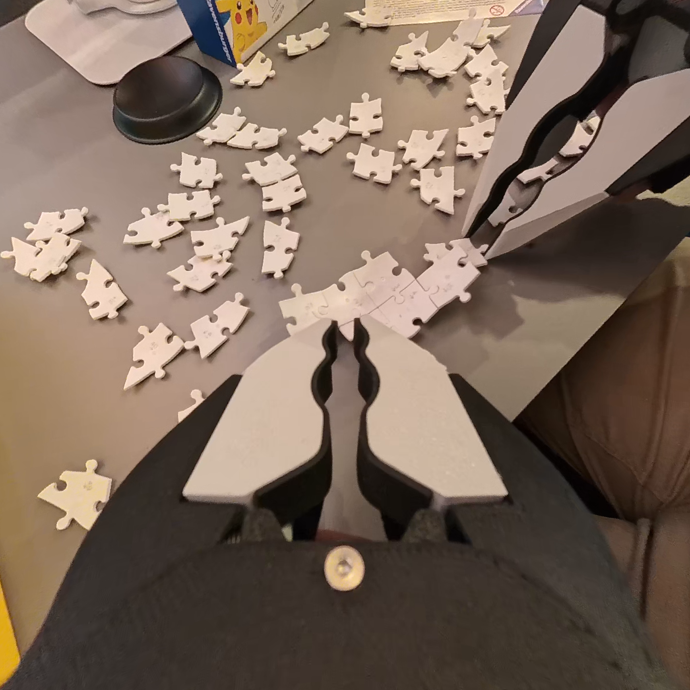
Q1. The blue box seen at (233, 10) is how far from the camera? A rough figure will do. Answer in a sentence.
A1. It's about 246 millimeters away.

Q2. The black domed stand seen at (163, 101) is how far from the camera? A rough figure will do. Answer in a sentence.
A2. It's about 249 millimeters away.

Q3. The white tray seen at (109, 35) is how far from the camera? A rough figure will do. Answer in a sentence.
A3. It's about 296 millimeters away.

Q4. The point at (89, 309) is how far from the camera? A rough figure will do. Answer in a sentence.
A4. It's about 205 millimeters away.

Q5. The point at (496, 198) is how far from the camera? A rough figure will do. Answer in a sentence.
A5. It's about 182 millimeters away.

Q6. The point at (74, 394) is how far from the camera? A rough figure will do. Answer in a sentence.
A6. It's about 191 millimeters away.

